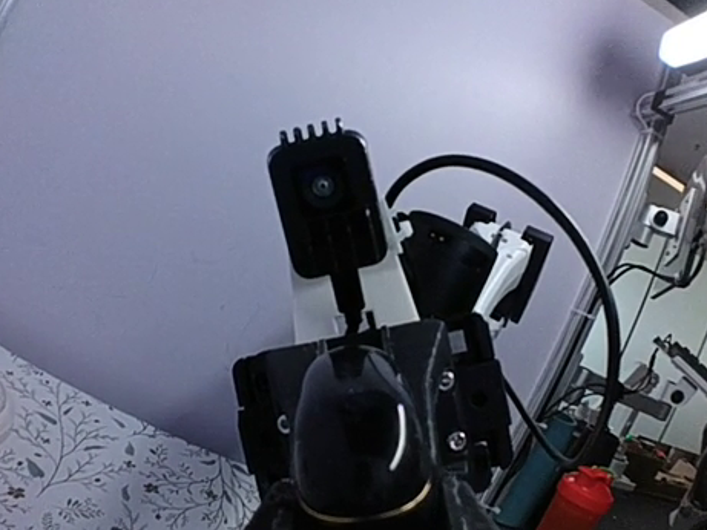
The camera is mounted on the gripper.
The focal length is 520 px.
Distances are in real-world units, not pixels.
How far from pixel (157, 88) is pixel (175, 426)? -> 19 in.
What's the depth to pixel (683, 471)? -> 148 in.
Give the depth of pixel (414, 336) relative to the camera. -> 7 in.
